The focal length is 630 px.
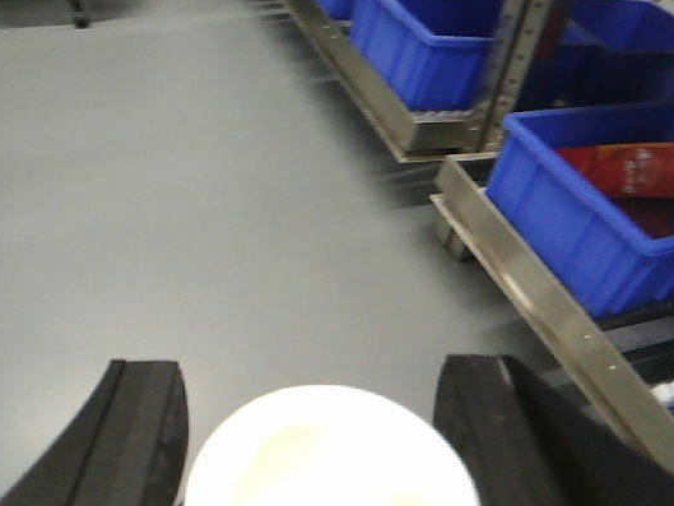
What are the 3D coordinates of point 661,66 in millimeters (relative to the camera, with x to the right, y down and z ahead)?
(767, -442, 1526)

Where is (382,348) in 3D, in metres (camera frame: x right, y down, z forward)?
(0.097, 0.204, 1.359)

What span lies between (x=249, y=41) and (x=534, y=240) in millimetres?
1570

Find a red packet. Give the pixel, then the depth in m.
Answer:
(647,170), 1.205 m

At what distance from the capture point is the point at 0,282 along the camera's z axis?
4.501 ft

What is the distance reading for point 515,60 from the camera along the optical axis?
1.356m

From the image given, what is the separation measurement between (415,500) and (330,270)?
1.411 m

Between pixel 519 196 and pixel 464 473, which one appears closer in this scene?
pixel 464 473

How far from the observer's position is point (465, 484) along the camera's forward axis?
0.097 meters

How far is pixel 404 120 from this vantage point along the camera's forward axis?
1.542 metres

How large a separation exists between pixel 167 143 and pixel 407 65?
0.743 m

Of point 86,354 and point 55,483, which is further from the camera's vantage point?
point 86,354

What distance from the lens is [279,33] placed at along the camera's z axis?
2.439 m

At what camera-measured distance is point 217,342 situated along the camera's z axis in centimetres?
131.9

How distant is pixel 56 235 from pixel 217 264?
395 mm

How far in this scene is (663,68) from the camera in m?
1.529

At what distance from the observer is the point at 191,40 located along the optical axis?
232.1 cm

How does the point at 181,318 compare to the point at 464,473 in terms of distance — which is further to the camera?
the point at 181,318
